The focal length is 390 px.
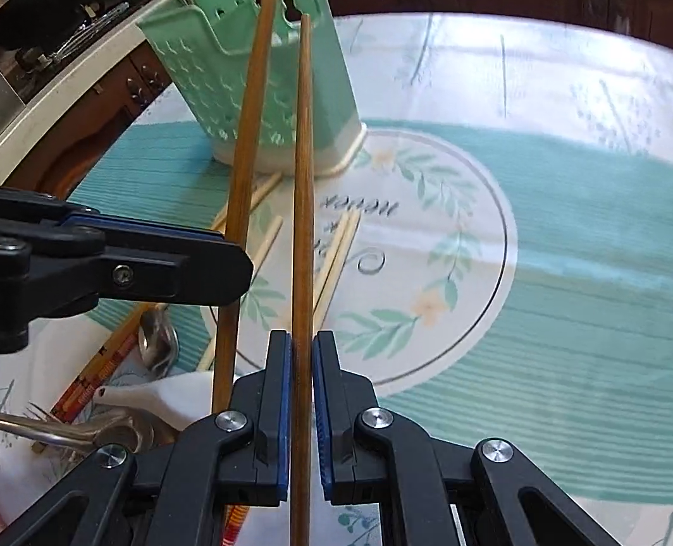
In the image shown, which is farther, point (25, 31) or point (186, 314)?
point (25, 31)

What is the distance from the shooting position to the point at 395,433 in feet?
0.279

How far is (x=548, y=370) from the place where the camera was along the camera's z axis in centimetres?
19.8

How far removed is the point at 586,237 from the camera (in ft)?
0.776

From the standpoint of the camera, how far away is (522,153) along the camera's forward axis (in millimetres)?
293

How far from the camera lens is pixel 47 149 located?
48.2 centimetres

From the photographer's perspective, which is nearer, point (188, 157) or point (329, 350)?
point (329, 350)

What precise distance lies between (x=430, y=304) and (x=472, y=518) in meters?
0.178

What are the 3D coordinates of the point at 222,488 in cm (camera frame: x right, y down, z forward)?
(-2.4, 4.8, 7.3)

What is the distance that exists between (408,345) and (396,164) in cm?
16.3

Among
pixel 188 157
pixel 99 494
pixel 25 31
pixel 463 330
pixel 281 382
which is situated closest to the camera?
pixel 99 494

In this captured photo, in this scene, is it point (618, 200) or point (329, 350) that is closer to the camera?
point (329, 350)

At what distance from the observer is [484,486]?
0.227 ft

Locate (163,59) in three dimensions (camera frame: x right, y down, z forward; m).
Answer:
(-0.148, -0.186, 0.277)

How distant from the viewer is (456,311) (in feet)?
0.772

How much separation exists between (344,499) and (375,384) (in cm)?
14.7

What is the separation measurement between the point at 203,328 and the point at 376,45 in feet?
1.408

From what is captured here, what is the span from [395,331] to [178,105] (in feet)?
1.590

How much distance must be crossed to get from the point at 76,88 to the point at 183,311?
50.5 cm

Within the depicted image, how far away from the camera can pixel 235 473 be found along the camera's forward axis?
0.246 ft

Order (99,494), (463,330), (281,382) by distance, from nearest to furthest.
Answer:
(99,494) → (281,382) → (463,330)

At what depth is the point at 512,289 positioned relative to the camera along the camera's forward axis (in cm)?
23.3

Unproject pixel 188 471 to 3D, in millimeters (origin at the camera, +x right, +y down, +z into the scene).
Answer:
(-30, 43, 70)
